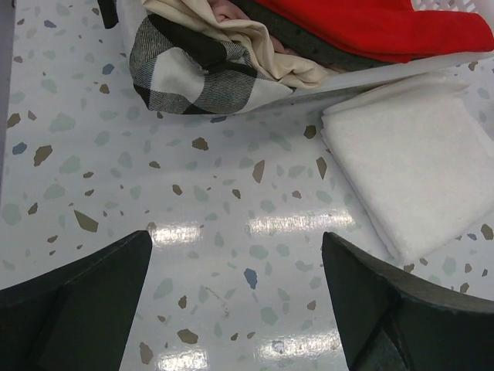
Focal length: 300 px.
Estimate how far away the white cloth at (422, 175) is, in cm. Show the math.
Real span ~ 18.4 cm
Edges: (384, 87), (451, 240)
Span in pixels = sqrt((451 - 384)**2 + (240 - 87)**2) = 167 px
Distance = focal length * real span / span in pixels = 300 * 18.4 / 167 = 33.1 cm
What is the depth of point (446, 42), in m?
0.258
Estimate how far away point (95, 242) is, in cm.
31.1
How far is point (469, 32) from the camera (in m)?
0.263
